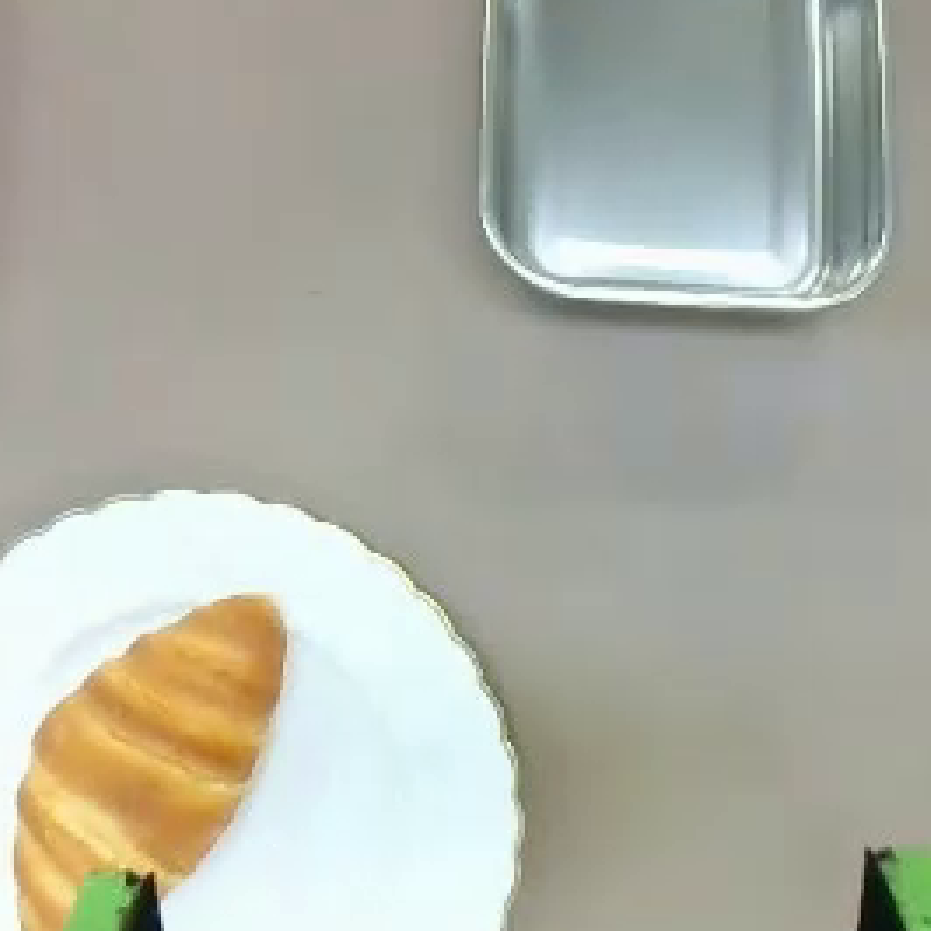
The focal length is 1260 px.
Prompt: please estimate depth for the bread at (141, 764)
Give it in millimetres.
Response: 383 millimetres

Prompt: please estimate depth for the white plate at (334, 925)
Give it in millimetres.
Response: 420 millimetres

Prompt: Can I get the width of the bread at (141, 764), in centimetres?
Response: 6.7 centimetres

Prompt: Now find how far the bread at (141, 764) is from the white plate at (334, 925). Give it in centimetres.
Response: 9.2 centimetres

